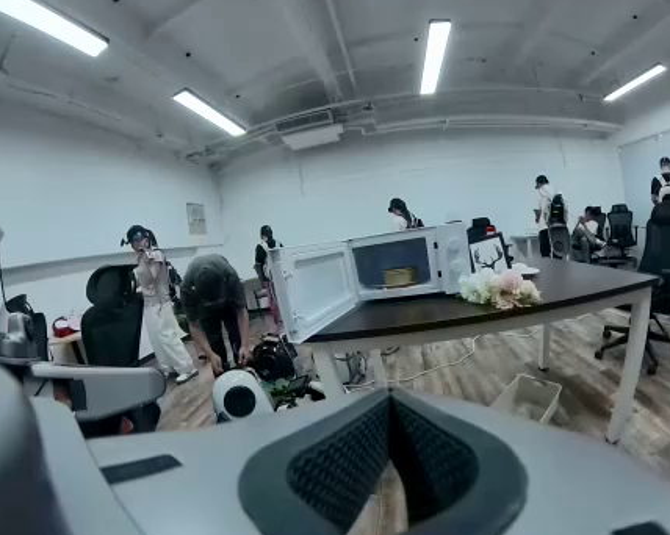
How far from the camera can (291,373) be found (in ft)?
5.678

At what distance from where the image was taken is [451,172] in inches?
143.97

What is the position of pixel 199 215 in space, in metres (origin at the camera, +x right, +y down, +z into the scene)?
(-2.628, -0.994, 4.464)

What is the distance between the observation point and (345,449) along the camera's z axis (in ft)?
0.247

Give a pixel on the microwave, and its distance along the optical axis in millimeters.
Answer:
(398, 262), 921 millimeters

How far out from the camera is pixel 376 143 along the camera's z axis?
3.992 meters

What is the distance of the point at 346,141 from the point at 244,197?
2.301m

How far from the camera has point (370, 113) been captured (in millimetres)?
3471

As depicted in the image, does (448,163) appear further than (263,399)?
Yes

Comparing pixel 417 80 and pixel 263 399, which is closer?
pixel 263 399

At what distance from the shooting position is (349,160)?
4.176 m

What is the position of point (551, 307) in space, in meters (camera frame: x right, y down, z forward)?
(0.589, 0.110, 0.471)

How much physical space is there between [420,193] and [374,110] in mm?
1600

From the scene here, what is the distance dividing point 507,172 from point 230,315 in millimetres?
4602

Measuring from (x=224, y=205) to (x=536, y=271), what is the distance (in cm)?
543.7

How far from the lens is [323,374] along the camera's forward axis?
72.0 centimetres

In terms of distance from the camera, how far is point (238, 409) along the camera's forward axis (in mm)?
1272

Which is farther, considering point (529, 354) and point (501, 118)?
point (501, 118)
